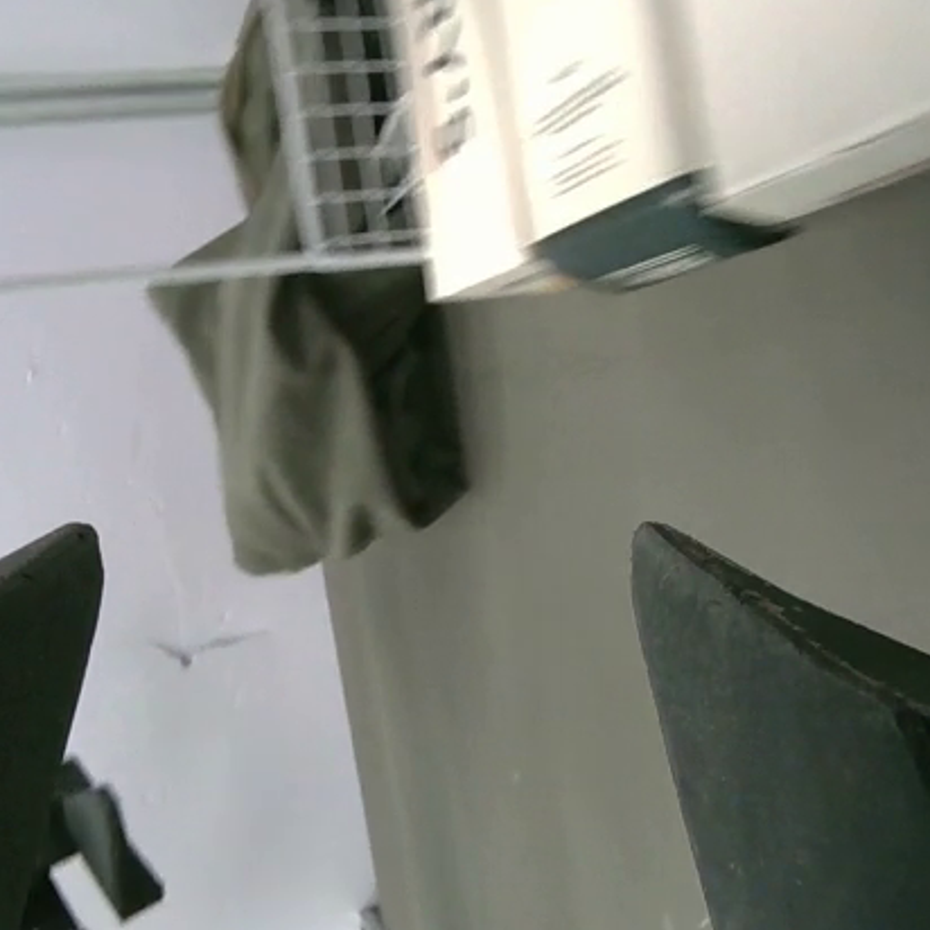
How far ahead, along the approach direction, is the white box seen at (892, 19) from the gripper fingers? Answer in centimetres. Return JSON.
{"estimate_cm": 3.1}
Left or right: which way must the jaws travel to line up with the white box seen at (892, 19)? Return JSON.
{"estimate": "right"}
